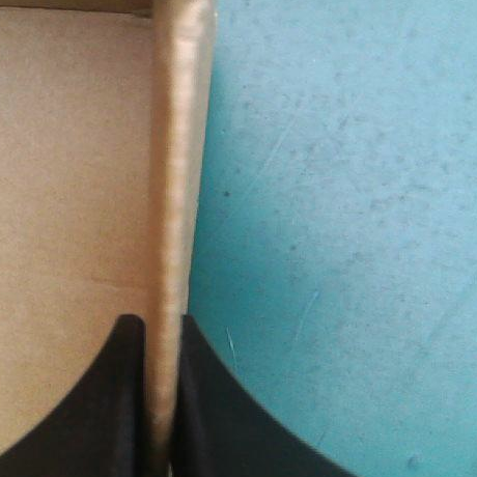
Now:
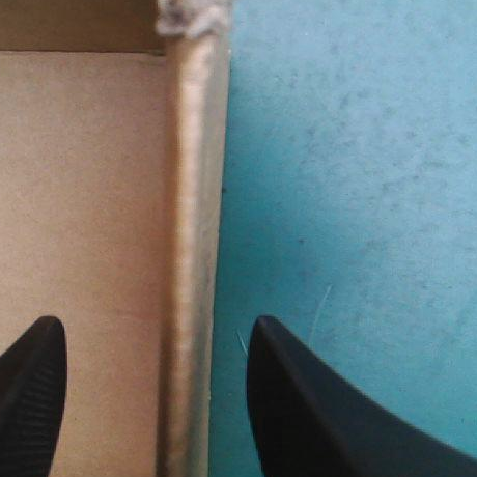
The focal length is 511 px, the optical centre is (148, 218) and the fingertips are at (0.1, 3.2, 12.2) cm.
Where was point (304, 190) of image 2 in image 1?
[300, 200]
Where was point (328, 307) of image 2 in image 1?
[312, 312]
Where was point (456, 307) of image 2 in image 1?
[431, 322]
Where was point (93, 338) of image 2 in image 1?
[70, 305]
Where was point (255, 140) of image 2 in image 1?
[260, 150]
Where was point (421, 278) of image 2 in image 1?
[400, 291]
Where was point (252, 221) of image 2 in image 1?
[250, 223]
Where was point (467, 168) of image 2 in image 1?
[448, 193]
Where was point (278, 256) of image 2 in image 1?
[271, 259]
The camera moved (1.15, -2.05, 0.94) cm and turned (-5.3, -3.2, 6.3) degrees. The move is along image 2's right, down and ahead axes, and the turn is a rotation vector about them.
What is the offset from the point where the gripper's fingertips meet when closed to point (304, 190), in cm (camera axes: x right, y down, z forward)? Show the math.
Same point in image 1: (300, 200)
Lens distortion: small
Without the rotation = (300, 200) rotated by (5.3, 3.2, -6.3) degrees = (328, 133)
Disparity in y = 133 − 190 = -57 px
Pixels from centre = 133 − 218 = -85 px
Depth = (focal length × move down − pixels from centre × move ahead) ÷ disparity = (511 × (-2.05) − (-85) × 0.94) ÷ (-57) = (-1047.55 − (-79.9)) ÷ (-57) = -967.65 ÷ (-57) = 17.0 cm
Right of the camera = (x − centre x) × depth ÷ focal length = (304 − 148) × 17.0 ÷ 511 = 5.2 cm
Down from the camera = (y − centre y) × depth ÷ focal length = (190 − 218) × 17.0 ÷ 511 = -0.9 cm
From the fingertips = (right, down, depth) − fingertips = (5.2, -0.9, 17.0) − (0.1, 3.2, 12.2) = (5.1, -4.1, 4.8) cm
Between the fingers? no
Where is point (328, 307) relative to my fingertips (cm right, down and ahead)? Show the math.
Same point in image 1: (312, 312)
Lens distortion: small
Without the rotation = (312, 312) rotated by (5.3, 3.2, -6.3) degrees = (349, 245)
Disparity in y = 245 − 307 = -62 px
Pixels from centre = 245 − 218 = 27 px
Depth = (focal length × move down − pixels from centre × move ahead) ÷ disparity = (511 × (-2.05) − 27 × 0.94) ÷ (-62) = (-1047.55 − 25.38) ÷ (-62) = -1072.93 ÷ (-62) = 17.3 cm
Right of the camera = (x − centre x) × depth ÷ focal length = (328 − 148) × 17.3 ÷ 511 = 6.1 cm
Down from the camera = (y − centre y) × depth ÷ focal length = (307 − 218) × 17.3 ÷ 511 = 3.0 cm
From the fingertips = (right, down, depth) − fingertips = (6.1, 3.0, 17.3) − (0.1, 3.2, 12.2) = (6.0, -0.2, 5.1) cm
Between the fingers? no
